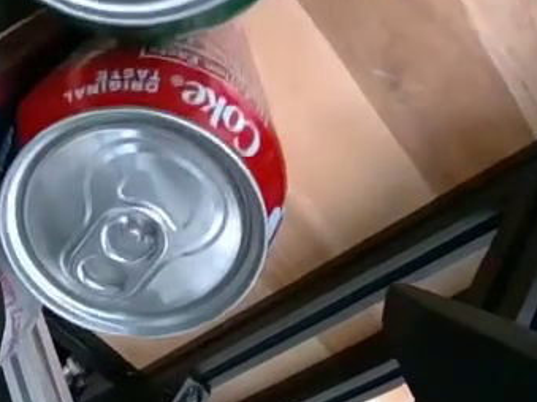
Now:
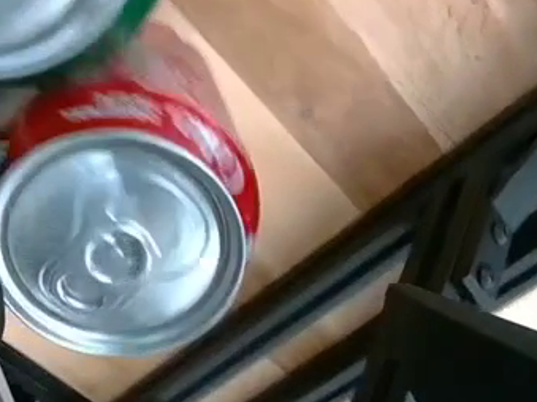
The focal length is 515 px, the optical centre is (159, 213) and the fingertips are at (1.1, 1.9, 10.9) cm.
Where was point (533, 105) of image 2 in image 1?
out of view
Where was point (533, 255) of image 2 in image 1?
out of view
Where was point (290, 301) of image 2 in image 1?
[353, 279]
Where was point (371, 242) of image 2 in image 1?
[447, 227]
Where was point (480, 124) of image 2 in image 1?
out of view
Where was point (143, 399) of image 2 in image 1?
[182, 368]
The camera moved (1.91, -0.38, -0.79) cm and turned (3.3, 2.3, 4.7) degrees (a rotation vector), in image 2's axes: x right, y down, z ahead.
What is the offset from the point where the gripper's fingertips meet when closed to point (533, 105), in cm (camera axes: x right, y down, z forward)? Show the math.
Same point in image 1: out of view, so can't triangulate
Estimated depth ≈ 21.0 cm
Right of the camera ≈ 15.4 cm
Down from the camera ≈ -4.5 cm
Offset = (right, down, depth) − fingertips = (15.4, -4.5, 21.0) − (1.1, 1.9, 10.9) = (14.3, -6.4, 10.1) cm
Between the fingers? no
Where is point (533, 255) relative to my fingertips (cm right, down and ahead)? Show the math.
Same point in image 1: out of view, so can't triangulate
Estimated depth ≈ 23.1 cm
Right of the camera = (x − centre x) × depth / focal length = (533 − 159) × 23.1 / 515 = 16.8 cm
Down from the camera = (y − centre y) × depth / focal length = (255 − 213) × 23.1 / 515 = 1.9 cm
Offset = (right, down, depth) − fingertips = (16.8, 1.9, 23.1) − (1.1, 1.9, 10.9) = (15.7, 0.0, 12.2) cm
Between the fingers? no
